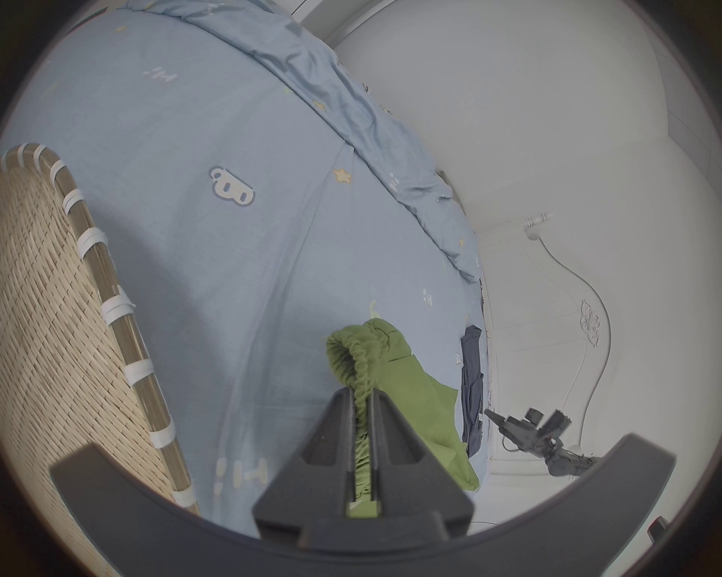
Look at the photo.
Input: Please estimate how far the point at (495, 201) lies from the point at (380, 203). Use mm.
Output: Straight line: 1492 mm.
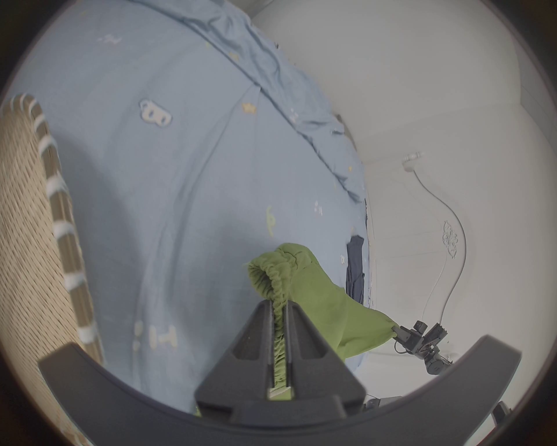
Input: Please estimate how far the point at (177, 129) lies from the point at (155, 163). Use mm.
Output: Straight line: 60 mm.
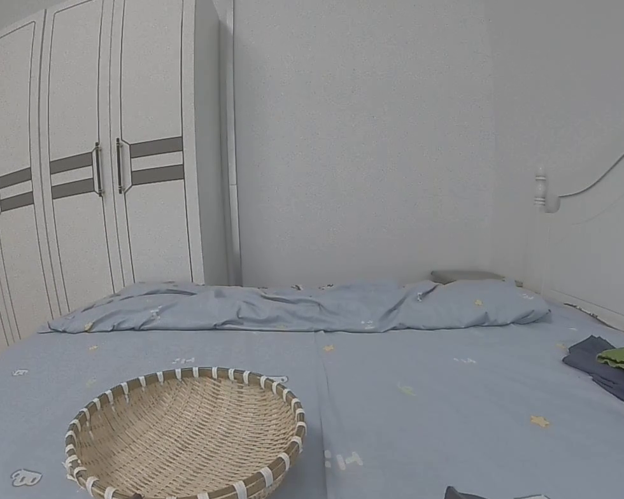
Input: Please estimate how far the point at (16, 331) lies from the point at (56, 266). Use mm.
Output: Straight line: 509 mm.
